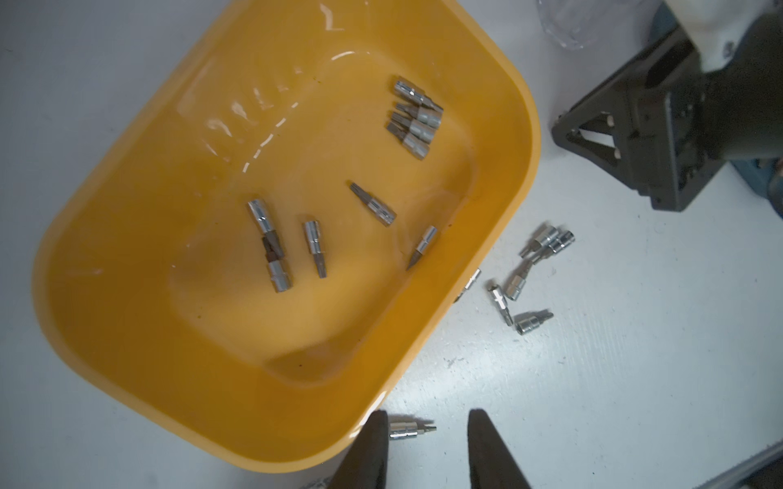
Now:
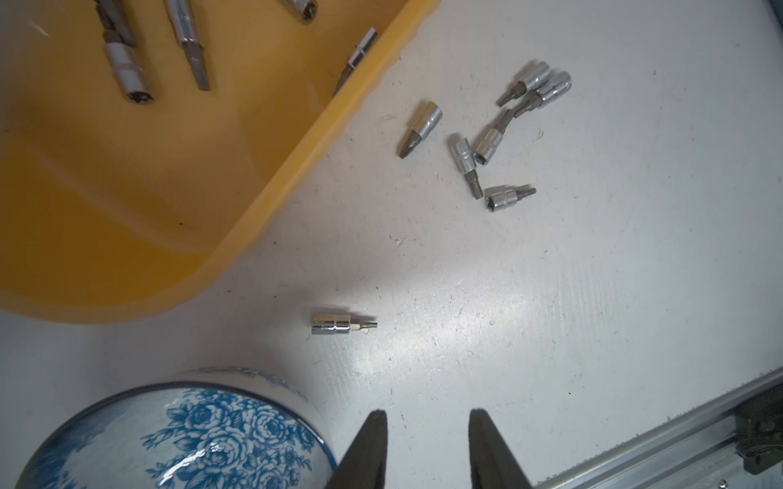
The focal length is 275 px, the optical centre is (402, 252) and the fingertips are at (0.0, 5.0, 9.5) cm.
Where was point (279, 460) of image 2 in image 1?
out of view
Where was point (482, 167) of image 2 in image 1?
[511, 302]
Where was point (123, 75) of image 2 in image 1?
[278, 280]
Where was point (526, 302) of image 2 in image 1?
[551, 399]
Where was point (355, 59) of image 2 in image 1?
[421, 247]
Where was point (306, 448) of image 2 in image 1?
out of view
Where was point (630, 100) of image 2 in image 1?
[623, 240]
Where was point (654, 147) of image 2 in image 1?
[646, 271]
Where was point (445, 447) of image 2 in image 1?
out of view
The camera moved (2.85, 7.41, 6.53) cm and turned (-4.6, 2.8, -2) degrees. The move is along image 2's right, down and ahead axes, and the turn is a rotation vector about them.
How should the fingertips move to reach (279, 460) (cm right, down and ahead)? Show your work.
Same point in image 1: out of view, so can't triangulate
Estimated depth ≈ 15.8 cm
Right of the camera ≈ -7.2 cm
Down from the camera ≈ 11.2 cm
Offset = (right, down, depth) - fingertips = (-7.2, 11.2, 15.8) - (0.0, 5.0, 9.5) = (-7.2, 6.2, 6.3) cm
Between the fingers? no
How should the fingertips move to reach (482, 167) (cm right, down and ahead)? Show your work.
Same point in image 1: (511, 302)
Lens distortion: small, but non-square pixels can throw off triangulation
Estimated depth ≈ 17.6 cm
Right of the camera ≈ 5.1 cm
Down from the camera ≈ -5.1 cm
Offset = (right, down, depth) - fingertips = (5.1, -5.1, 17.6) - (0.0, 5.0, 9.5) = (5.1, -10.1, 8.1) cm
Between the fingers? no
